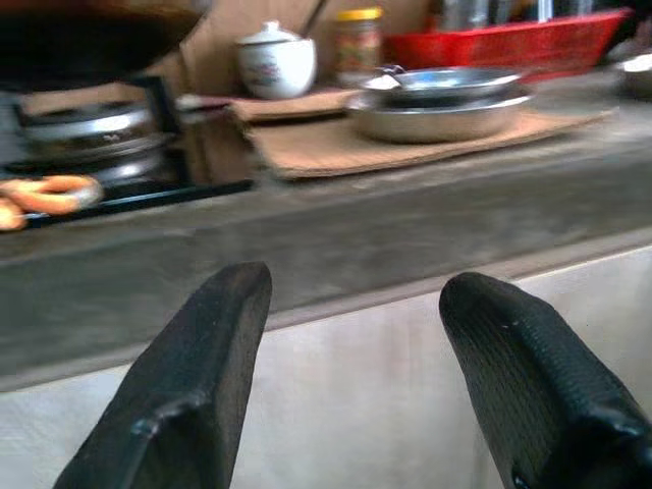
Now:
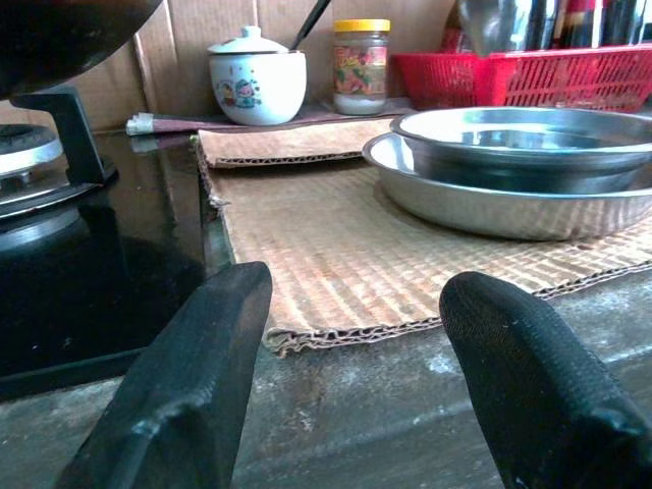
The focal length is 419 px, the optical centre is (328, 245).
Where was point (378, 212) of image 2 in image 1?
[346, 137]
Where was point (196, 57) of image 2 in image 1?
[228, 48]
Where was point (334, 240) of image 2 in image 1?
[316, 149]
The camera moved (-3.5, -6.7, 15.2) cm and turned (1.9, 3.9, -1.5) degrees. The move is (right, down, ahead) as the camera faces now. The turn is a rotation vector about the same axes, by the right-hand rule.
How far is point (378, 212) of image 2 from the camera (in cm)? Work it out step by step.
In image 1: (346, 137)
Lens distortion: small
Corrected for the turn = (346, 137) rotated by (-1.9, -3.9, 1.5) degrees = (320, 152)
Parallax in y = 152 - 212 = -60 px
Pixels from centre = 152 - 245 = -93 px
Depth = (focal length × move down - pixels from centre × move ahead) / parallax = (419 × (-6.7) - (-93) × 15.2) / (-60) = (-2807.3 - (-1413.6)) / (-60) = -1393.7 / (-60) = 23.2 cm
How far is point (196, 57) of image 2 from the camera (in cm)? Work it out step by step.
In image 1: (228, 48)
Lens distortion: small
Corrected for the turn = (228, 48) rotated by (-1.9, -3.9, 1.5) degrees = (204, 58)
Parallax in x = 204 - 196 = 8 px, too small to triangulate
Estimated depth ≈ 55.3 cm
